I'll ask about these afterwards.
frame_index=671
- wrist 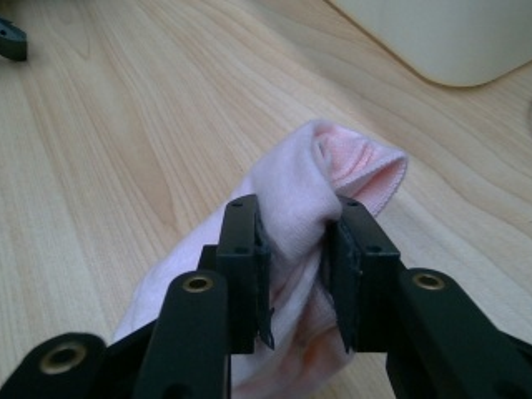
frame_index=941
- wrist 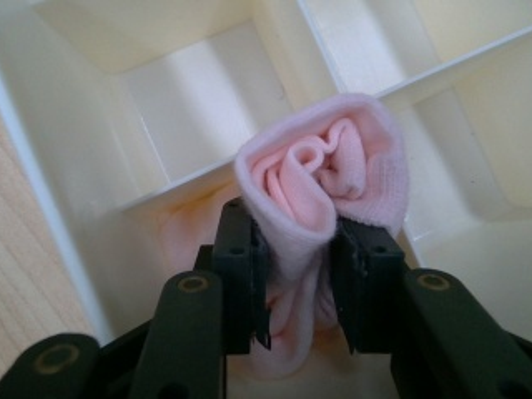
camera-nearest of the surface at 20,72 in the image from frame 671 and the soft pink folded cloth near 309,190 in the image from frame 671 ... The soft pink folded cloth near 309,190 in the image from frame 671
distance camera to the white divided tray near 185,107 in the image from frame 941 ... 139 mm
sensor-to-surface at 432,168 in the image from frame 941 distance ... 144 mm
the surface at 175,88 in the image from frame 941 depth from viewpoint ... 139 mm
